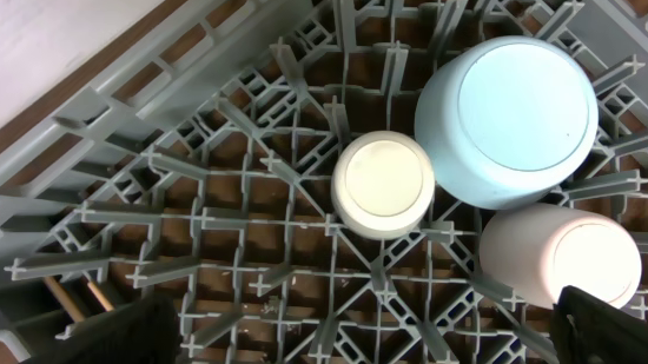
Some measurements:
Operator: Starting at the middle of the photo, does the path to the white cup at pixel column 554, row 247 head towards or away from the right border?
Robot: towards
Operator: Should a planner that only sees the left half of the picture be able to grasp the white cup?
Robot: no
